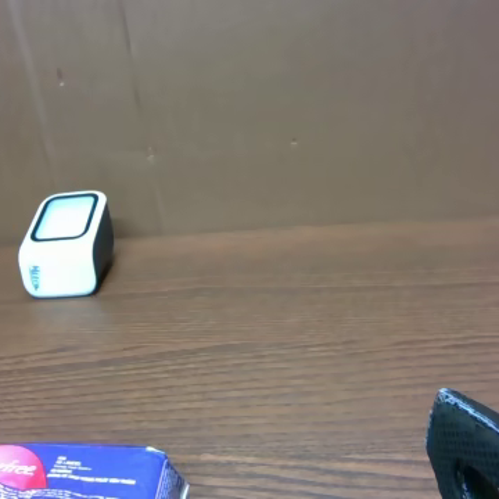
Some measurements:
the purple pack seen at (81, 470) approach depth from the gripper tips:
9.1 cm
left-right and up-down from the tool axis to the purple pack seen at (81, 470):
Left 6.6 cm; down 13.1 cm
